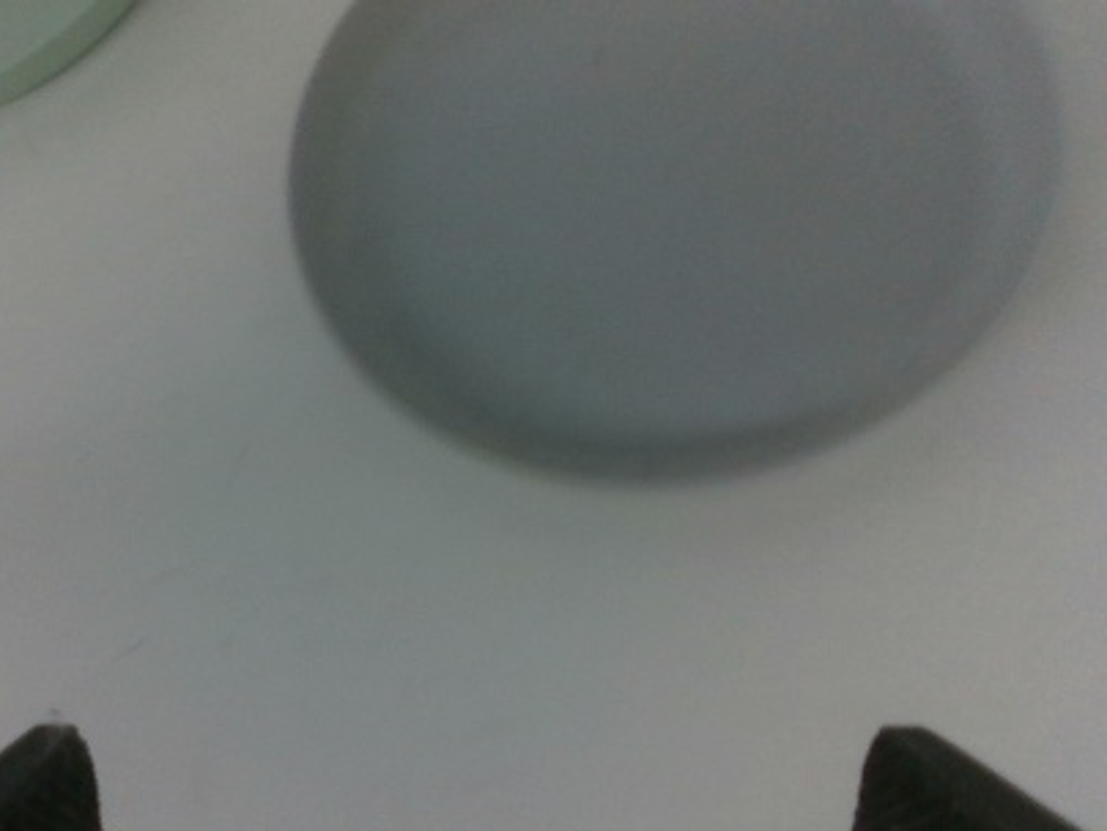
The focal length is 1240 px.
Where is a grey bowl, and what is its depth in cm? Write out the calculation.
Position in the image: (672, 223)
Opposite edges: (294, 239), (1037, 239)
Span in the image = 1037 - 294 = 743 px
Actual span: about 17.9 cm
Depth = focal length * actual span / span in the image = 1240 * 17.9 / 743 = 29.9 cm
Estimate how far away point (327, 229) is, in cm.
33.2
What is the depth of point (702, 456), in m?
0.288
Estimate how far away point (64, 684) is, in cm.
31.1
